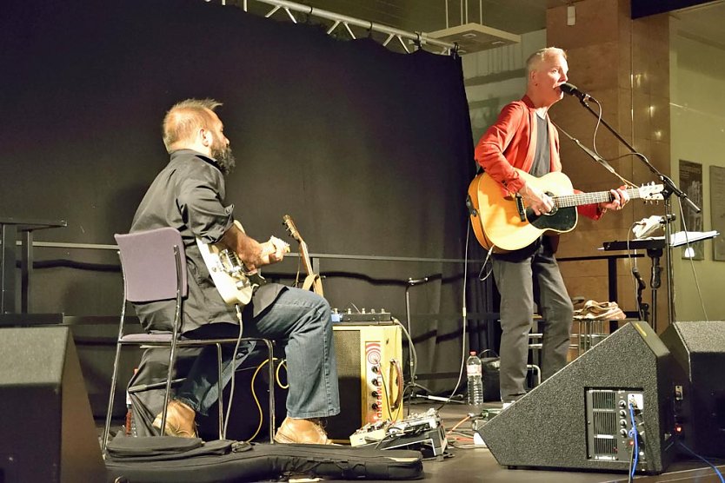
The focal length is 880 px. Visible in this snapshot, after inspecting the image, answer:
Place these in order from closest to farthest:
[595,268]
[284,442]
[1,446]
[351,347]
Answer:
1. [1,446]
2. [284,442]
3. [351,347]
4. [595,268]

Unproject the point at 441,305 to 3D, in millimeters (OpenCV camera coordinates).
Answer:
(576, 468, 6441)

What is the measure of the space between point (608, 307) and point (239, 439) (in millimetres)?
2637

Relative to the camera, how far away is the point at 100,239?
4633 mm

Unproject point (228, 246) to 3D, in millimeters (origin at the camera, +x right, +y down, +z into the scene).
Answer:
(-507, 18, 3320)

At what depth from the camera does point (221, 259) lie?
3.28 meters

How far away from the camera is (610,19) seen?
6469 millimetres

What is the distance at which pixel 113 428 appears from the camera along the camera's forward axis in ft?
13.8

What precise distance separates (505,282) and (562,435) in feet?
4.99

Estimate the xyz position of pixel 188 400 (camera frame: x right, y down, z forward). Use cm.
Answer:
(-69, 63, 350)

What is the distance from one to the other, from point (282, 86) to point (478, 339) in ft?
7.92

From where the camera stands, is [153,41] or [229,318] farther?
[153,41]

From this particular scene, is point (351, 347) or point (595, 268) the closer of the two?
point (351, 347)

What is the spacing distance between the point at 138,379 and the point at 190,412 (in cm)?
49

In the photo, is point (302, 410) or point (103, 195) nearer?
point (302, 410)

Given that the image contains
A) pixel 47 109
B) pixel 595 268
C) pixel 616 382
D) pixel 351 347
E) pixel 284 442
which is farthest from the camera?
pixel 595 268

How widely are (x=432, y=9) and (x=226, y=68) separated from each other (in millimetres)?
2022

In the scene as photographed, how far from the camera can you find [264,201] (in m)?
5.40

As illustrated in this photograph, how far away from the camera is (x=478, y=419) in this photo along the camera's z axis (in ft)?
12.7

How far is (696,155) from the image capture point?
23.2ft

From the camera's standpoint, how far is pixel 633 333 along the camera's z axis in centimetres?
238

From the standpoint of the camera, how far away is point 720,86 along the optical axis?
7.27 meters

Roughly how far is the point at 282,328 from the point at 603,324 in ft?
10.7
